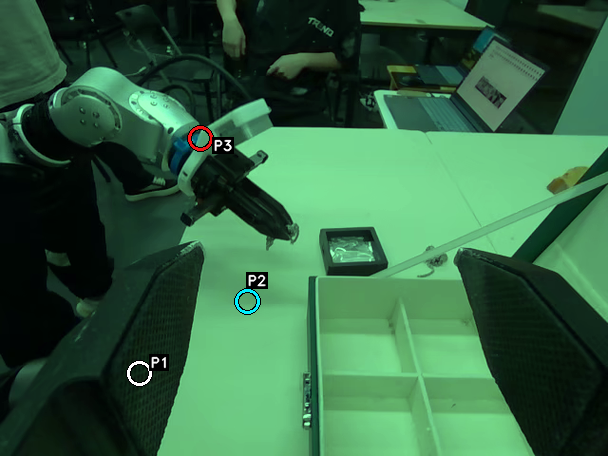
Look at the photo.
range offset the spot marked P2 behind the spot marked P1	315 mm
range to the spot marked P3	320 mm
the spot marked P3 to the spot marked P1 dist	283 mm
